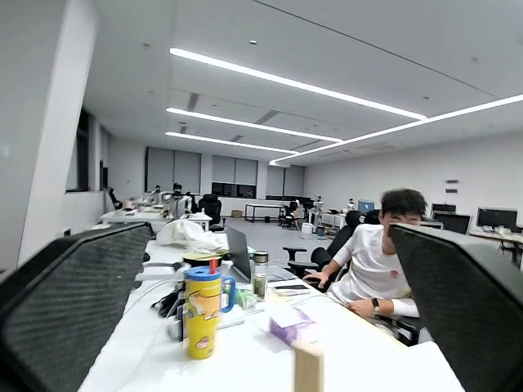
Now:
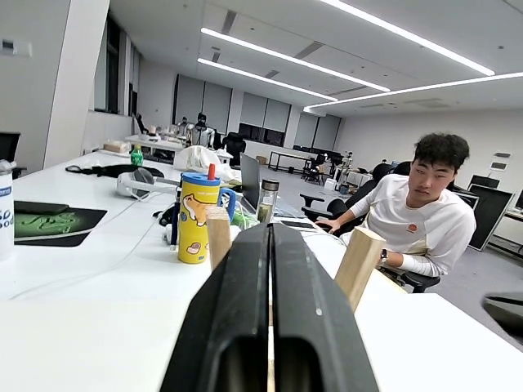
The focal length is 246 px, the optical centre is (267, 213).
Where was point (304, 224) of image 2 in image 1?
[297, 286]
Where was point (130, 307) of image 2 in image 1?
out of view
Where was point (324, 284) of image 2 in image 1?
out of view
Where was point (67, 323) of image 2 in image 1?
out of view
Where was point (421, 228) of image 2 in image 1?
[401, 273]
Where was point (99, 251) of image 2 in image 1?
[112, 364]
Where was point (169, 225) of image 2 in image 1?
[172, 318]
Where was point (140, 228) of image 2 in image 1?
[145, 326]
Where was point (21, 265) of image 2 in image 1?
out of view
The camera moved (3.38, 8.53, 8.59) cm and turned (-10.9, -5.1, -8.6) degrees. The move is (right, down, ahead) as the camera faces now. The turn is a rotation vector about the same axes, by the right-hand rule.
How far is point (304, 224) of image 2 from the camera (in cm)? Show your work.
In image 1: (297, 286)
Lens distortion: small
Corrected for the turn = (297, 286) rotated by (10.9, 5.1, 8.6) degrees = (310, 243)
Disparity in y = 243 - 224 = 19 px
Pixels from centre = 243 - 213 = 30 px
Depth = (focal length * move down - pixels from centre * move ahead) / disparity = (246 * 8.53 - 30 * 8.59) / 19 = (2098.38 - 257.7) / 19 = 1840.68 / 19 = 96.9 cm
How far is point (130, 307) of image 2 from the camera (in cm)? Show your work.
In image 1: out of view, so can't triangulate
Estimated depth: about 39.3 cm
